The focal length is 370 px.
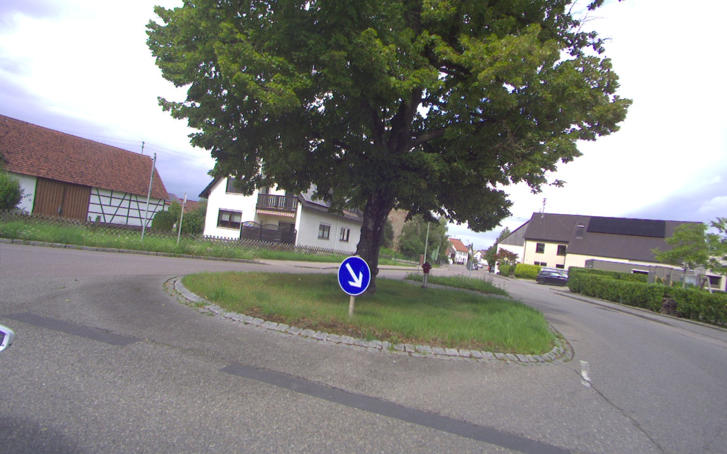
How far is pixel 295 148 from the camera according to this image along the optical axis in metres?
8.12

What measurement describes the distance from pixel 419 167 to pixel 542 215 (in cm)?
4902

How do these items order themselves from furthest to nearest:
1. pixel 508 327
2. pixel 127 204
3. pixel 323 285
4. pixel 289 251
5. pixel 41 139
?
pixel 127 204, pixel 41 139, pixel 289 251, pixel 323 285, pixel 508 327

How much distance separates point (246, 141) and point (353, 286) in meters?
3.46

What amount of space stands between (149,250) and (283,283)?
709 cm

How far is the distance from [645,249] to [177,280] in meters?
46.6

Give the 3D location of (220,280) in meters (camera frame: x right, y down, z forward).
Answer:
(-3.35, 0.96, 8.65)

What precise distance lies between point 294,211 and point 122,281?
70.3ft

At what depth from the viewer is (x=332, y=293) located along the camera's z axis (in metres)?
8.53

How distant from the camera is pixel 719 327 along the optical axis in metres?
13.4

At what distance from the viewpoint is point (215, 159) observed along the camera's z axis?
7504mm

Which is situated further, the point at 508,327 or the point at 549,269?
the point at 549,269

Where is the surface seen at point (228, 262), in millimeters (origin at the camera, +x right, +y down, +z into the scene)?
(-5478, 994, 15031)

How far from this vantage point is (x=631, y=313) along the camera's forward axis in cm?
1663

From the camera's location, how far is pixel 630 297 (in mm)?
19493

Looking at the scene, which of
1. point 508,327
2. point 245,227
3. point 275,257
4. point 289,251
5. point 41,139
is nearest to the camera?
point 508,327

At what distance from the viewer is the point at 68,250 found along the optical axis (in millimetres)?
11547

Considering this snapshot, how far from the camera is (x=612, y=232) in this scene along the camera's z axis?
43806 mm

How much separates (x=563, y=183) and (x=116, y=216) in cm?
4369

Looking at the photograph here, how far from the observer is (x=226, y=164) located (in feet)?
27.9

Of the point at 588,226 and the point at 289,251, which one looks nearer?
the point at 289,251

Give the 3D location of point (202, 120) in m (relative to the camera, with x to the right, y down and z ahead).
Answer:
(-2.80, -1.93, 6.43)

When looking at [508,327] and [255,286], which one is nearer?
[508,327]
